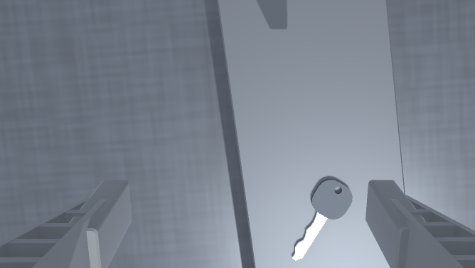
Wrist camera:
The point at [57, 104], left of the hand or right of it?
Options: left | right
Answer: left
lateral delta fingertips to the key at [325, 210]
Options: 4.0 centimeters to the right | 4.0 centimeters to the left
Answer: 4.0 centimeters to the right
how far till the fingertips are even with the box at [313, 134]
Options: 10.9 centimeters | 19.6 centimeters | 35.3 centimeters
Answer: 10.9 centimeters
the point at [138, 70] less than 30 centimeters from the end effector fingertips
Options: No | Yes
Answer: Yes
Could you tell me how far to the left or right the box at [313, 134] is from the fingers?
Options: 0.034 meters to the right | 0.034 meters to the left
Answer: 0.034 meters to the right
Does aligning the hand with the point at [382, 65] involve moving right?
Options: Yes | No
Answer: Yes
